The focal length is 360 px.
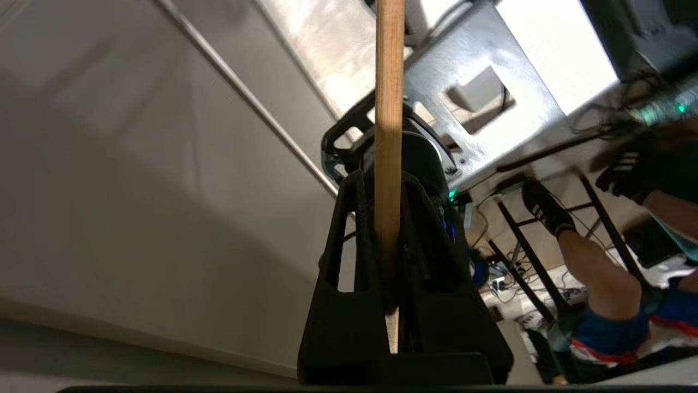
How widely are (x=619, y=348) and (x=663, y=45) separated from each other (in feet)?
3.275

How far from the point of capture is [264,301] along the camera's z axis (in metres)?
0.322

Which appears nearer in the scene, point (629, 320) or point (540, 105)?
point (540, 105)

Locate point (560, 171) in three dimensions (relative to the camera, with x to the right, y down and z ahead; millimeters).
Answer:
(787, -103, 1307)

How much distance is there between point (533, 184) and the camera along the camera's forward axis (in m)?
1.343

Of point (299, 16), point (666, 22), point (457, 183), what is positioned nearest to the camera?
point (666, 22)

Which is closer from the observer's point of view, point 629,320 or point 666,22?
point 666,22

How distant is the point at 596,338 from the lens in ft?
3.278

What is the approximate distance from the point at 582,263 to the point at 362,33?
2.936ft

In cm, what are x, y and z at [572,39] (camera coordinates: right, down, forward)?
(18.8, -13.4, 29.6)

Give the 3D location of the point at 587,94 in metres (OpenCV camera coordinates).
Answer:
(0.216, -0.095, 0.319)

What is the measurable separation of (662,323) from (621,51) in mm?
1131

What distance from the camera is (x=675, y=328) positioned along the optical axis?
102.0cm

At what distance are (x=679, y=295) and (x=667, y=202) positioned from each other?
292 millimetres

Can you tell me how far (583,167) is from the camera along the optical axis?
1.302m

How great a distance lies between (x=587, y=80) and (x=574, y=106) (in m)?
0.024

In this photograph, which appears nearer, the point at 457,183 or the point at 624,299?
the point at 457,183

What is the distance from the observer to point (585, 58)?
0.304 metres

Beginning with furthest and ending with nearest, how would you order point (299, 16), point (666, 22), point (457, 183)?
1. point (299, 16)
2. point (457, 183)
3. point (666, 22)

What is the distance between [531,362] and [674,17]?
214.5 centimetres

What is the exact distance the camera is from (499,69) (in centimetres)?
31.9

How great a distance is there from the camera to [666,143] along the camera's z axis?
3.758 ft

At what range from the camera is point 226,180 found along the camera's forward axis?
13.91 inches
